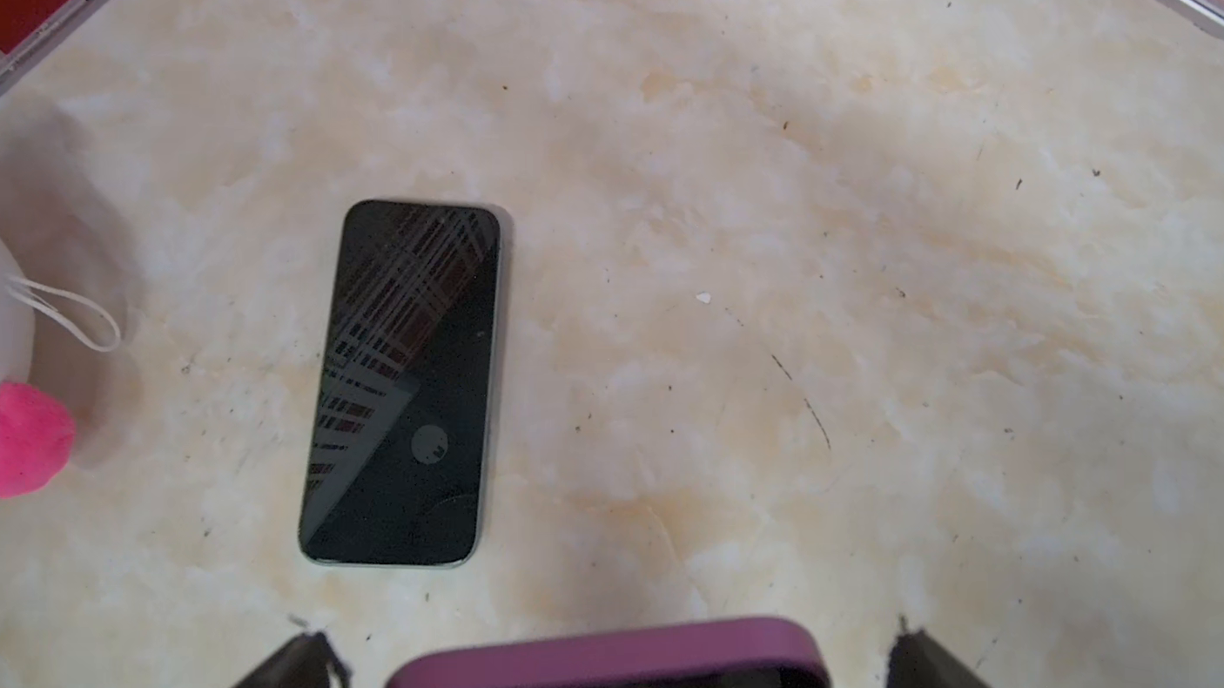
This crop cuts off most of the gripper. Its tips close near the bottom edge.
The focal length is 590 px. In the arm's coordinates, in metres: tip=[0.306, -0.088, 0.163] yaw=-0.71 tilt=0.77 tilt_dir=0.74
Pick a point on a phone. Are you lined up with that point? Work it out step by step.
Phone: at (396, 470)
Where the gripper would land if lowered vertically: (604, 676)
Gap right in the picture ≈ -0.067 m
Gap up in the picture ≈ 0.043 m
Picture right, in the arm's axes = (cos(yaw), sin(yaw)) = (cos(-0.71), sin(-0.71)) = (0.758, -0.652)
Picture up, in the arm's axes = (-sin(yaw), cos(yaw)) = (0.652, 0.758)
Move = gap right × picture right + gap up × picture up = -0.067 × (0.758, -0.652) + 0.043 × (0.652, 0.758) = (-0.023, 0.076) m
Target = tip + move = (0.306, -0.088) + (-0.023, 0.076) = (0.283, -0.012) m
Length of the move = √((-0.023)² + 0.076²) = 0.079 m
Lined up (within 0.02 m)? 0.079 ≥ 0.02, so no
